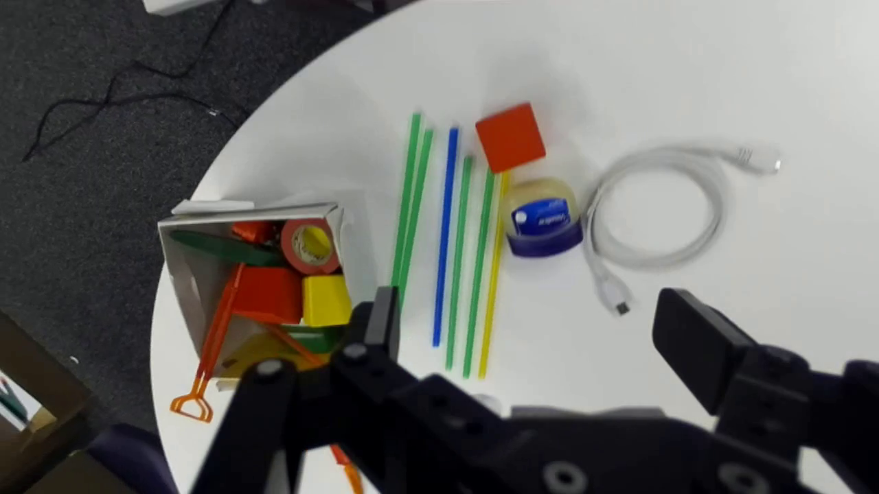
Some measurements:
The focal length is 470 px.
Is the width of the plain red cube above 6.9 cm? Format: JSON
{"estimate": false}
Camera-to-plain red cube range in cm? Format: JSON
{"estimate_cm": 40.9}
From where this photo was taken, how far away is the small translucent yellowish jar in cm? Format: JSON
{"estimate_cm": 43.3}
Please give distance of the plain red cube at pixel [509, 138] from the small translucent yellowish jar at pixel [542, 218]. (in cm) Format: JSON
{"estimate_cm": 8.0}
